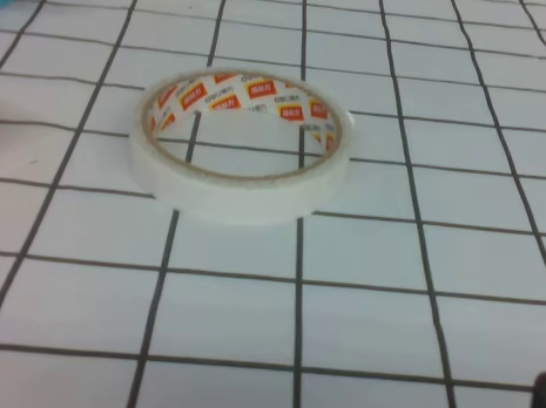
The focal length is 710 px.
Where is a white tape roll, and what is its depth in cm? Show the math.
Position in the image: (227, 198)
Edges: (132, 132), (347, 159)
Apparent size = √((347 − 132)² + (159 − 132)²) = 217 px
Physical size ≈ 8.4 cm
Distance = focal length × physical size ÷ apparent size = 710 × 8.4 ÷ 217 = 27.5 cm
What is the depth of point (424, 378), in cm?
22.2
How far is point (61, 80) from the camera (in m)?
0.328
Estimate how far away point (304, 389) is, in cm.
21.2
